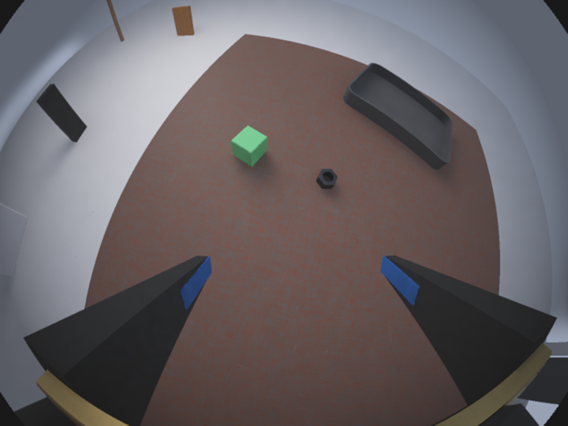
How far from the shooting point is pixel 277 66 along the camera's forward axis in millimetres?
379

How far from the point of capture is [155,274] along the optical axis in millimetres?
227

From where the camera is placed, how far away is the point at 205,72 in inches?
13.91

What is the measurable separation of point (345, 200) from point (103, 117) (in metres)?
1.84

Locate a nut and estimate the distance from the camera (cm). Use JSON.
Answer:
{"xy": [328, 174], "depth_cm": 29.4}

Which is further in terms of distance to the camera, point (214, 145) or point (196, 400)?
point (214, 145)

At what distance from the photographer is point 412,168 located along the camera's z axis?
0.33m

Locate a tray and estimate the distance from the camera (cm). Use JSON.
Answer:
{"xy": [404, 111], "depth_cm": 38.1}

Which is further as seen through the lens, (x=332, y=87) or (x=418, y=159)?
(x=332, y=87)

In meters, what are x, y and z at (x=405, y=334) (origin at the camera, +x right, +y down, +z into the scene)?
(0.181, 0.181, 0.236)

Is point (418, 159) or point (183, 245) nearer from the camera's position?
point (183, 245)

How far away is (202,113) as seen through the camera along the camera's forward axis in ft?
1.03

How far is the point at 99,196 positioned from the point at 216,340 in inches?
49.63

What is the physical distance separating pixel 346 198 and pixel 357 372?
0.25 metres

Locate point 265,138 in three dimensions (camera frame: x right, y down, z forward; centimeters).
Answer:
(-2.5, -10.0, 26.8)

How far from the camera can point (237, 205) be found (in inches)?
10.63

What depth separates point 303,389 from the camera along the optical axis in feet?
0.66

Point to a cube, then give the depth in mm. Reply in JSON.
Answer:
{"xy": [249, 145], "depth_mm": 261}

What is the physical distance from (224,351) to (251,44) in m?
0.63

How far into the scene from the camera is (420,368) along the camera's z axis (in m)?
0.22
